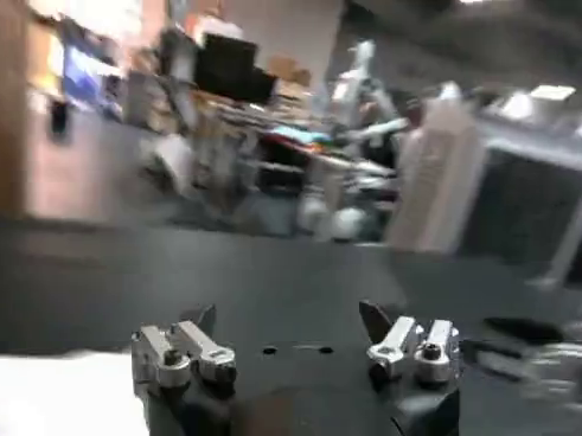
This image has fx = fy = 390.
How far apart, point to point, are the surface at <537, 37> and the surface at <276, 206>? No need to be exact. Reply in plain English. approx 16 feet
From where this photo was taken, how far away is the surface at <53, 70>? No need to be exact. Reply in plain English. Approximately 18 feet.
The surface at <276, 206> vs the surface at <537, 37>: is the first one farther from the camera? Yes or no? no
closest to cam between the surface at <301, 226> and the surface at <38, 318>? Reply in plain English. Closer: the surface at <38, 318>
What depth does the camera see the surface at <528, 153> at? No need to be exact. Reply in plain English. It's about 5 feet away.
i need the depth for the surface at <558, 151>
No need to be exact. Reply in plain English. Maybe 5 feet.
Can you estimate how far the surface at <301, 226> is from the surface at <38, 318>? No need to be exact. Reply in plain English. Approximately 9 feet.
